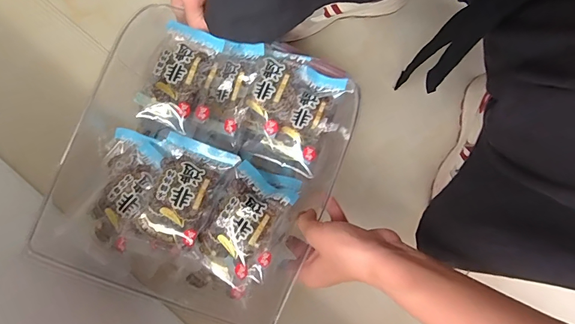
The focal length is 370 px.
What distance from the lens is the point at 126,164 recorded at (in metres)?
0.40

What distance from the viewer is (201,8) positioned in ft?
1.27

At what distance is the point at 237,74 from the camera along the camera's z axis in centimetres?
39.8

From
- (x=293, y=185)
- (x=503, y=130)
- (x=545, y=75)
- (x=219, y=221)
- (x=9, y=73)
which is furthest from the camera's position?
(x=9, y=73)

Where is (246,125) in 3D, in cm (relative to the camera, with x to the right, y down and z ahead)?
(-4.6, -4.0, 40.8)

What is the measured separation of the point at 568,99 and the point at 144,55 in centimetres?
39.9

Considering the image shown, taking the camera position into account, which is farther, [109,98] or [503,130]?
[109,98]

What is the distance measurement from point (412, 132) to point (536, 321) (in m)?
0.34

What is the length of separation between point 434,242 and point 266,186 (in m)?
0.19

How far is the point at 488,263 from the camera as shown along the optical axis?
34.2cm

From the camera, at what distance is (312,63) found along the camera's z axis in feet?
1.33

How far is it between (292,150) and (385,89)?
0.758 ft

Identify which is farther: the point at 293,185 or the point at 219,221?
the point at 293,185

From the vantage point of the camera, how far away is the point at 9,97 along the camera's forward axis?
0.50 meters

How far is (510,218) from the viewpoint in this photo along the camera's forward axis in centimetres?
32.5

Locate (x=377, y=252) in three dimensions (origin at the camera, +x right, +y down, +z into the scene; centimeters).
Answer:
(7.2, 7.3, 30.5)

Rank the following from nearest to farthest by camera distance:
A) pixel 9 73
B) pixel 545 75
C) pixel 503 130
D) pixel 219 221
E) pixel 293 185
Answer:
pixel 545 75, pixel 503 130, pixel 219 221, pixel 293 185, pixel 9 73

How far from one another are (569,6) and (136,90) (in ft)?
1.37

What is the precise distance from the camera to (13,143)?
19.31 inches

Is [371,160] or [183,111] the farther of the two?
[371,160]

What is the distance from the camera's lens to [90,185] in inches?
15.76

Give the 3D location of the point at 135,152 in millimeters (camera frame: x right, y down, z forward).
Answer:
(-170, -11, 409)

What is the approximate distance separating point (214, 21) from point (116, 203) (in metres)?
0.21
